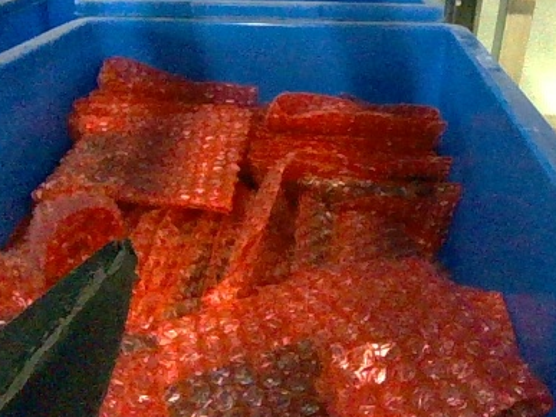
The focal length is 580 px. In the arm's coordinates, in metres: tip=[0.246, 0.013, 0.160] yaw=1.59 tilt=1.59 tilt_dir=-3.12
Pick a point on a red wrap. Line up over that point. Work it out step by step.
Red wrap: pixel (257, 245)
Spot straight below the gripper: below the image
Error right in the image ≈ -0.040 m
Error up in the image ≈ 0.172 m
Image right, in the arm's axes = (cos(yaw), sin(yaw)) = (cos(1.59), sin(1.59)) = (-0.019, 1.000)
Image up, in the arm's axes = (-sin(yaw), cos(yaw)) = (-1.000, -0.019)
Move = error right · image right + error up · image up = -0.040 · (-0.019, 1.000) + 0.172 · (-1.000, -0.019) = (-0.171, -0.043) m
Goal = tip + move = (0.246, 0.013) + (-0.171, -0.043) = (0.075, -0.030) m
Length of the move = √((-0.171)² + (-0.043)²) = 0.176 m
Lined up before the move (within 0.02 m)? 0.176 ≥ 0.02, so no
